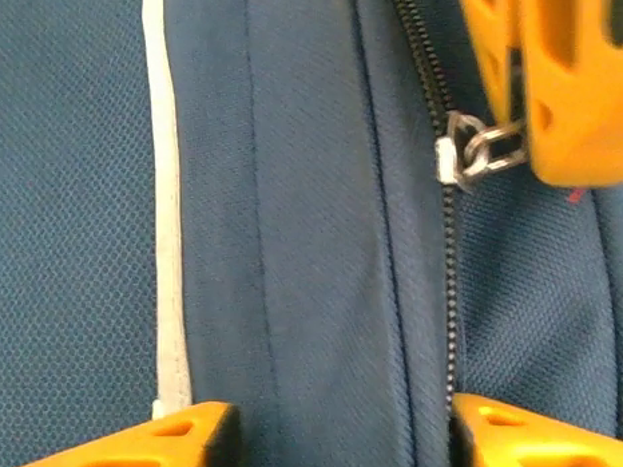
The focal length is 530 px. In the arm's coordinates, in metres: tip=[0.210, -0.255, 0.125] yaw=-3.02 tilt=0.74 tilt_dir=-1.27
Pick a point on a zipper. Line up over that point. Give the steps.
Zipper: pixel (475, 139)
Going straight down, the gripper lands at: (340, 427)
Gap right in the picture ≈ 0.026 m
Gap up in the picture ≈ 0.047 m
Picture right, in the arm's axes = (cos(yaw), sin(yaw)) = (cos(-3.02), sin(-3.02)) = (-0.993, -0.121)
Picture up, in the arm's axes = (-sin(yaw), cos(yaw)) = (0.121, -0.993)
Move = gap right * picture right + gap up * picture up = 0.026 * (-0.993, -0.121) + 0.047 * (0.121, -0.993) = (-0.020, -0.050) m
Goal = tip + move = (0.210, -0.255) + (-0.020, -0.050) = (0.190, -0.305) m
Length of the move = sqrt((-0.020)^2 + (-0.050)^2) = 0.054 m
Lined up to begin with (within 0.02 m)? 0.054 >= 0.02, so no
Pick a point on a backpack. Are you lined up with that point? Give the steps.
Backpack: pixel (193, 192)
Going straight down, the gripper lands at: (340, 427)
Gap right in the picture ≈ -0.034 m
Gap up in the picture ≈ 0.050 m
Picture right, in the arm's axes = (cos(yaw), sin(yaw)) = (cos(-3.02), sin(-3.02)) = (-0.993, -0.121)
Picture up, in the arm's axes = (-sin(yaw), cos(yaw)) = (0.121, -0.993)
Move = gap right * picture right + gap up * picture up = -0.034 * (-0.993, -0.121) + 0.050 * (0.121, -0.993) = (0.040, -0.046) m
Goal = tip + move = (0.210, -0.255) + (0.040, -0.046) = (0.250, -0.301) m
Length of the move = sqrt(0.040^2 + (-0.046)^2) = 0.061 m
Lined up (within 0.02 m)? 0.061 >= 0.02, so no
